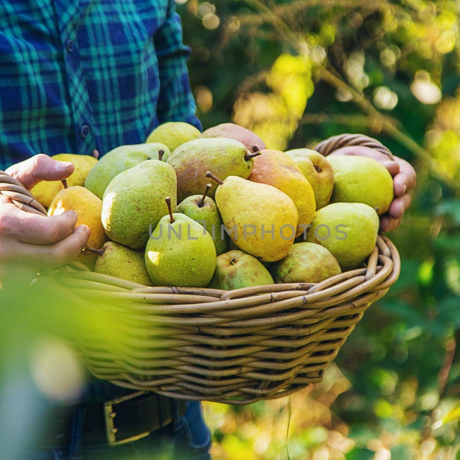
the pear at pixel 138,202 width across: 58 millimeters.
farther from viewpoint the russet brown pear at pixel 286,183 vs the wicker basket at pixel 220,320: The russet brown pear.
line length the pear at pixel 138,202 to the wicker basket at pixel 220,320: 147 millimeters.
